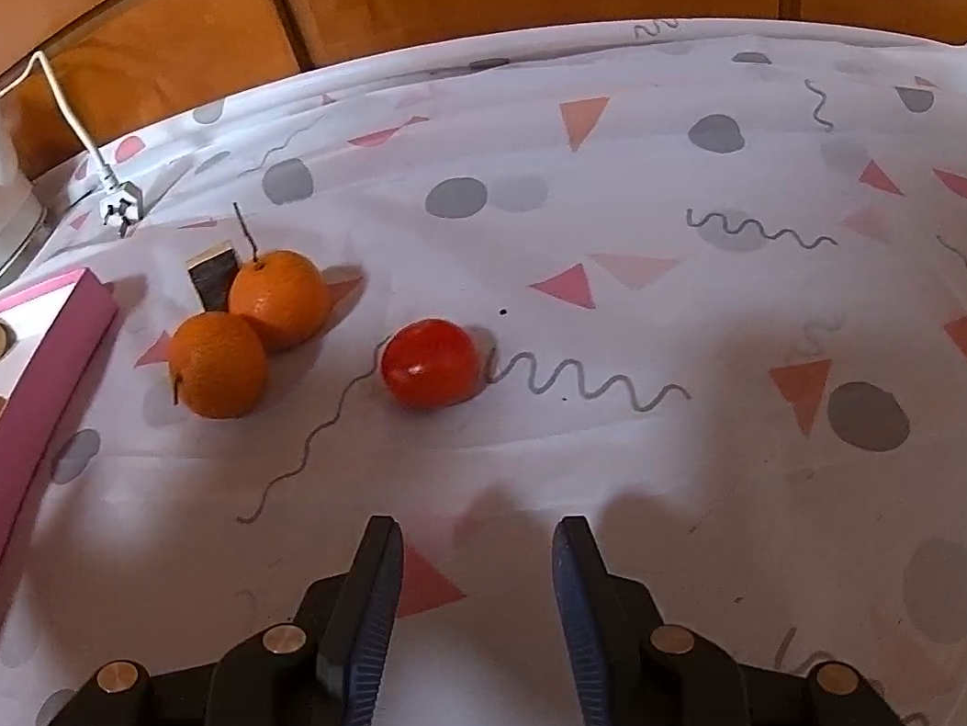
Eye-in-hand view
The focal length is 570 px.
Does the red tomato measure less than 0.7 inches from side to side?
No

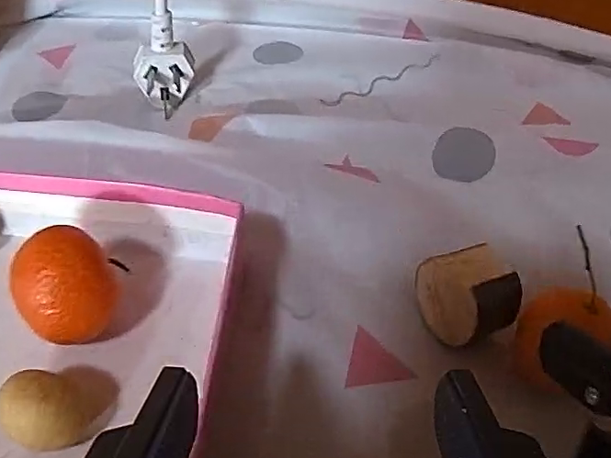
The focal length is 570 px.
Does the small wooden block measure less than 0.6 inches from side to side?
No

